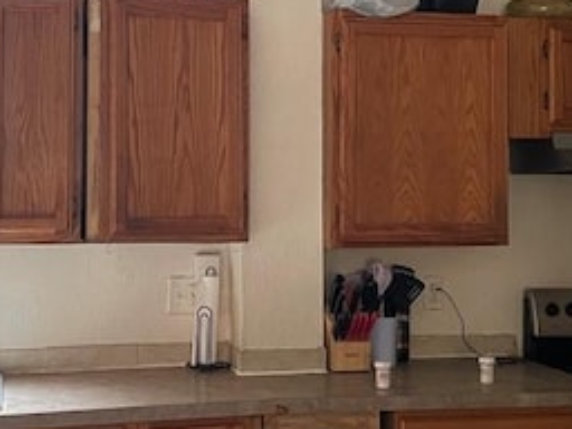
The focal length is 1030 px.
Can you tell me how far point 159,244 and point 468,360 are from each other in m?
1.07

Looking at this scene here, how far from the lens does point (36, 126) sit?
2866 mm

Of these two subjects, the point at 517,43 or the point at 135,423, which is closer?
the point at 135,423

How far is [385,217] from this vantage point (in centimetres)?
308

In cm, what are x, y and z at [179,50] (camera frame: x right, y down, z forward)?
(-30, -47, 292)

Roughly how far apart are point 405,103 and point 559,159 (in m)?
0.52

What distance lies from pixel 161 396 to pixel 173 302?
1.71ft

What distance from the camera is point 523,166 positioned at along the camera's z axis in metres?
3.40

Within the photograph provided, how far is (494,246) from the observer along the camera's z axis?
11.1 feet

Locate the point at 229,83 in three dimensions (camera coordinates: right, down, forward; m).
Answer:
(-0.16, -0.38, 2.97)

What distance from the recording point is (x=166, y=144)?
2.92 m

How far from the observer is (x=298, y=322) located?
10.3 ft

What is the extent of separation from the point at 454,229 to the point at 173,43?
1011 millimetres

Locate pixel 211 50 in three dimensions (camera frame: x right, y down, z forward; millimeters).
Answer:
(-216, -476, 2949)

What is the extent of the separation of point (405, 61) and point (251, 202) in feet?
2.07

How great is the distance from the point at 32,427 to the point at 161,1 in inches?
47.3

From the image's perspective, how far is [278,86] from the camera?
3.10 m

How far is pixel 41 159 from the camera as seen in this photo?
287 centimetres

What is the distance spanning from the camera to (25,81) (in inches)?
112
